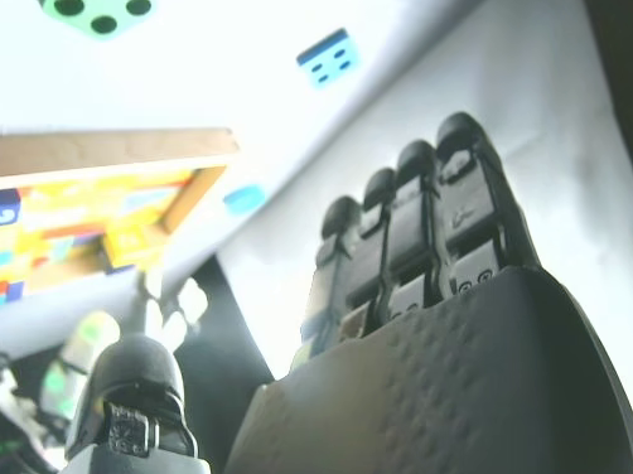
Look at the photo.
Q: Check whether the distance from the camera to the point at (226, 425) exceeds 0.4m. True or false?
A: True.
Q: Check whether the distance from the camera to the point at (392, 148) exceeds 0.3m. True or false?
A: True.
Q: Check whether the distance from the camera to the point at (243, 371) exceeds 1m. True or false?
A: False.
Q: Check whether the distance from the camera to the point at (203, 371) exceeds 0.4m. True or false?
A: True.
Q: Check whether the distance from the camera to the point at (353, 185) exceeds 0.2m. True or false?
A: True.
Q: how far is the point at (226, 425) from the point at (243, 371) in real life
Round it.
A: Roughly 12cm in a straight line.
